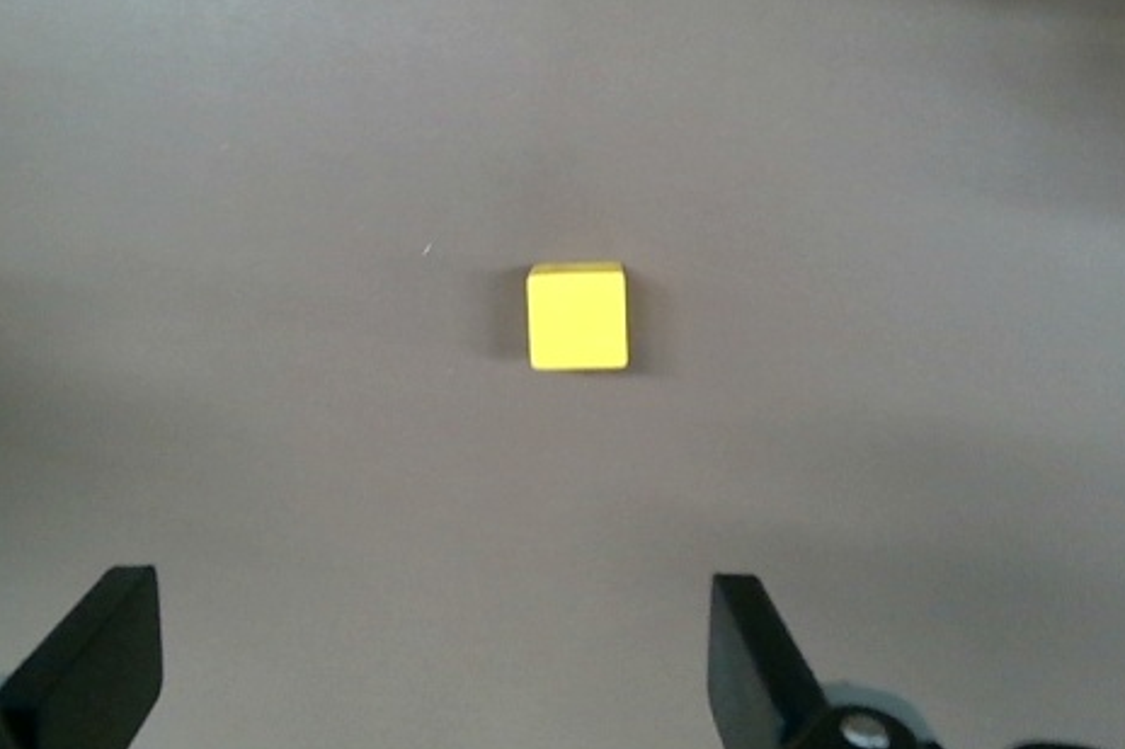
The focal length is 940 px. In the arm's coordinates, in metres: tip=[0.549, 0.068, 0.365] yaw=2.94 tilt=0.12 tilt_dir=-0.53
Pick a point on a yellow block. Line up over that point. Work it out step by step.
Yellow block: pixel (578, 301)
Where the gripper would land: (548, 322)
Gap right in the image ~ 0.016 m
Gap up in the image ~ 0.010 m
Image right, in the arm's axes = (cos(yaw), sin(yaw)) = (cos(2.94), sin(2.94)) = (-0.980, 0.200)
Image up, in the arm's axes = (-sin(yaw), cos(yaw)) = (-0.200, -0.980)
Move = gap right * image right + gap up * image up = 0.016 * (-0.980, 0.200) + 0.010 * (-0.200, -0.980) = (-0.018, -0.007) m
Target = tip + move = (0.549, 0.068) + (-0.018, -0.007) = (0.531, 0.061) m
Distance to move = sqrt((-0.018)**2 + (-0.007)**2) = 0.019 m
Lined up before the move (within 0.02 m)? 0.019 < 0.02, so yes
